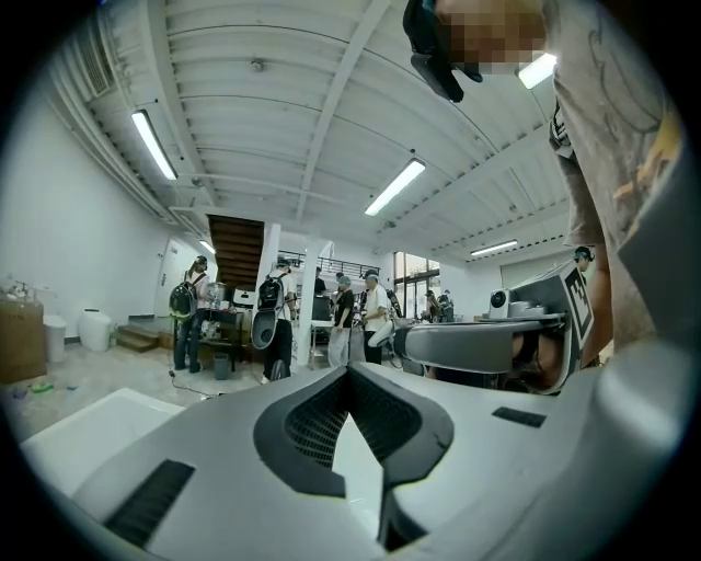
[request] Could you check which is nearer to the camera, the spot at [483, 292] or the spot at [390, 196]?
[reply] the spot at [390, 196]
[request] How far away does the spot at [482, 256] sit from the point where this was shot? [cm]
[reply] 485 cm
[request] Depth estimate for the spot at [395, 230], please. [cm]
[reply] 352 cm
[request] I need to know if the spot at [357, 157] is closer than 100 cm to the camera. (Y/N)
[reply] N
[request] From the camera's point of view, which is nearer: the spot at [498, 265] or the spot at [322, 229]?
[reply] the spot at [322, 229]
